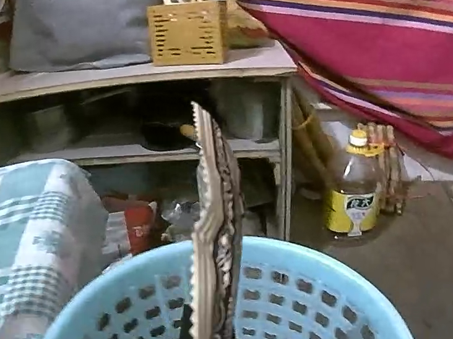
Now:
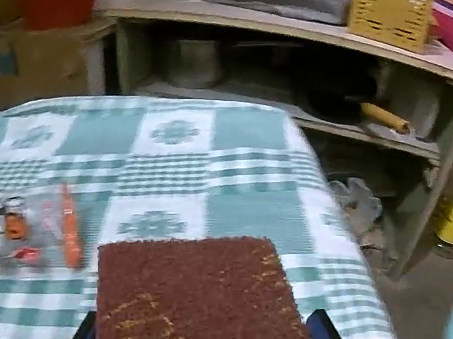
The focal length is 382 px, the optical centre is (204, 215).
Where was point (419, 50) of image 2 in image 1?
[220, 60]
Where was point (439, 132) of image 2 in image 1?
[277, 129]
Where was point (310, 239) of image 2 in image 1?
[14, 257]
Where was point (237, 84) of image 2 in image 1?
[91, 138]
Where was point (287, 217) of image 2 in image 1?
[10, 245]
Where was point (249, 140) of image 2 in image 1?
[17, 192]
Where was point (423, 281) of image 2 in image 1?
hidden
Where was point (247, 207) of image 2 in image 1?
out of view
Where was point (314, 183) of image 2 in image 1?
[43, 214]
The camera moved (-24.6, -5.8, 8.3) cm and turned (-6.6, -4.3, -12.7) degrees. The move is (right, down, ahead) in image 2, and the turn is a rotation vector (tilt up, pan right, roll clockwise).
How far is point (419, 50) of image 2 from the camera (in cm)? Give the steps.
In image 1: (220, 60)
Lens distortion: too large to triangulate
Depth by eye ≈ 59.0 cm
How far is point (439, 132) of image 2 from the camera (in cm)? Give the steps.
In image 1: (277, 129)
Lens distortion: too large to triangulate
Depth by eye ≈ 69.4 cm
